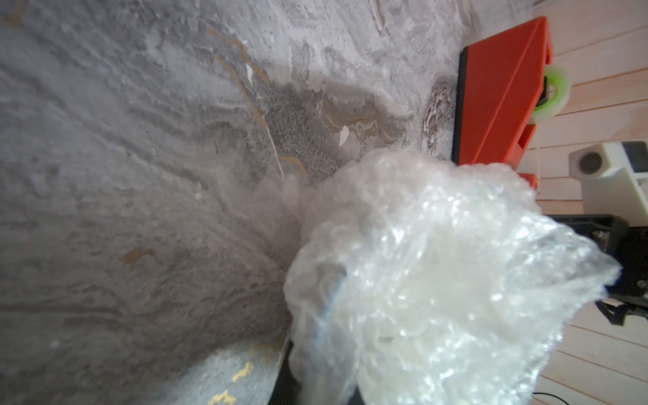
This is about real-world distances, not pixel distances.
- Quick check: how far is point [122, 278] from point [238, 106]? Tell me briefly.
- Best guess: 2.9 inches.
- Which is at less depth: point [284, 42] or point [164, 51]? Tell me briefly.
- Point [164, 51], it seems.
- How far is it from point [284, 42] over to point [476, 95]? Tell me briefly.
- approx 8.7 inches
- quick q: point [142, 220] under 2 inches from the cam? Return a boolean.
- false
